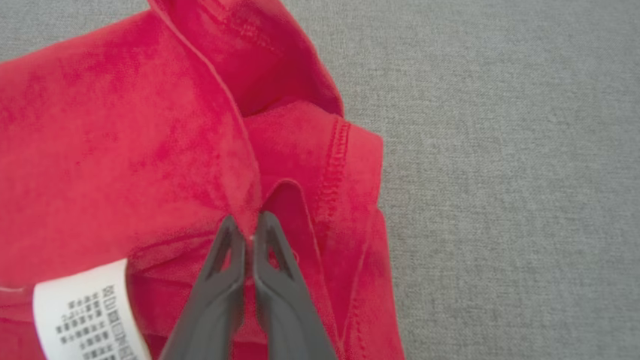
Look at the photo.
- In this image, which is closer: point (153, 175) or point (201, 311)?
- Point (201, 311)
- Depth order question: does point (152, 93) come after point (16, 245) going away from the camera? Write 1 for yes and 0 for no.
- 1
- How far off is point (615, 1) from whoever took this picture?
- 0.241 m
- Point (419, 333): more than 0.07 m from the lens or not? Write 1 for yes and 0 for no.
- 1
- What distance is there between point (153, 175) and point (152, 93)?
- 0.031 m
- What is the depth value of point (410, 29)?
- 0.205 m
